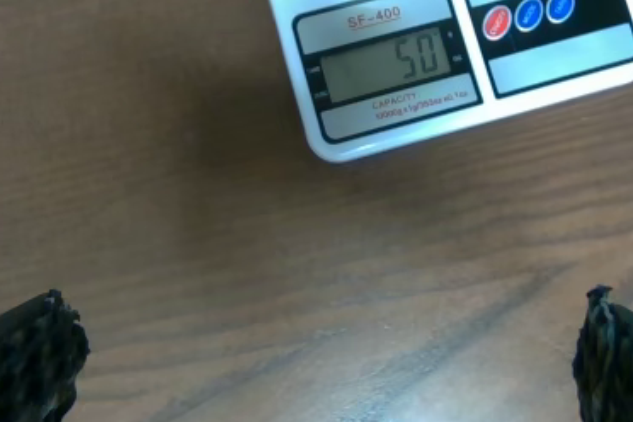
Based on the photo, is the grey display too wide to grip with fingers that open to 40 millimeters?
[a] No
[b] Yes
Answer: [a]
In the camera's frame, what displacement brings the scale at (x=456, y=11) to where the grey display at (x=404, y=60) is? Give left/right, up/down and forward/back.
[a] 22 millimeters left, 21 millimeters down and 3 millimeters back
[b] 22 millimeters left, 21 millimeters up and 3 millimeters back
[c] 22 millimeters right, 21 millimeters down and 3 millimeters back
[d] 22 millimeters right, 21 millimeters up and 3 millimeters back
Answer: [a]
